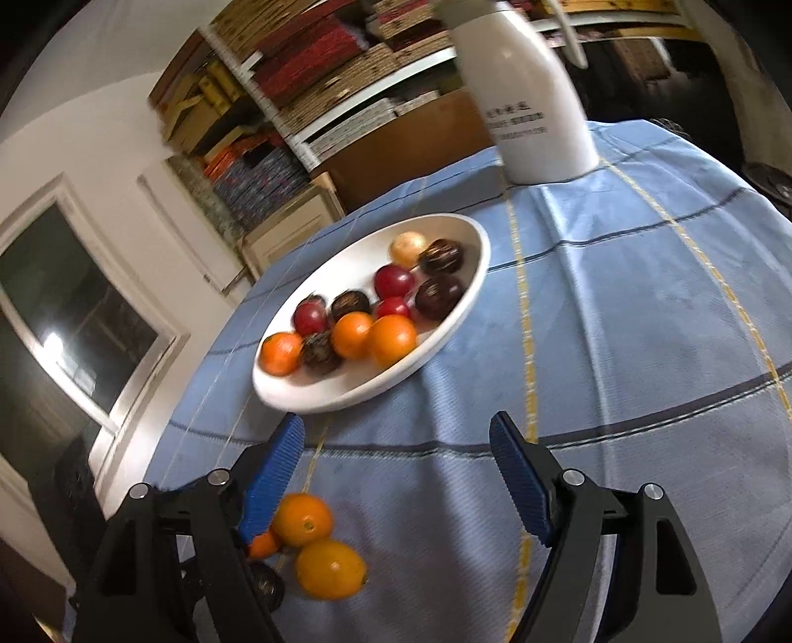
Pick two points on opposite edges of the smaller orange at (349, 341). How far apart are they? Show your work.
Real span ≈ 3.8 cm
Edges: (346, 358), (355, 311)
Apparent span = sqrt((355 - 346)^2 + (358 - 311)^2) = 48 px
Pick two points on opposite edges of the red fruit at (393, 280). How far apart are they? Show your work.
Real span ≈ 3.6 cm
Edges: (373, 282), (414, 279)
Apparent span = sqrt((414 - 373)^2 + (282 - 279)^2) = 41 px
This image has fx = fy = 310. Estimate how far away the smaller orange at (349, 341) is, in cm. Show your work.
Depth = focal length * real span / apparent span = 310 * 3.8 / 48 = 24.5 cm
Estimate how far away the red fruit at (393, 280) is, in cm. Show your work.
Depth = focal length * real span / apparent span = 310 * 3.6 / 41 = 27.2 cm
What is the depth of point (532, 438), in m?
0.142
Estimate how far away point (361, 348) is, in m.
0.232
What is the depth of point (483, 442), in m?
0.156
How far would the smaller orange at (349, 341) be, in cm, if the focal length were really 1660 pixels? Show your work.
Depth = focal length * real span / apparent span = 1660 * 3.8 / 48 = 131.4 cm
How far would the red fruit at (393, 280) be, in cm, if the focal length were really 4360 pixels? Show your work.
Depth = focal length * real span / apparent span = 4360 * 3.6 / 41 = 382.8 cm
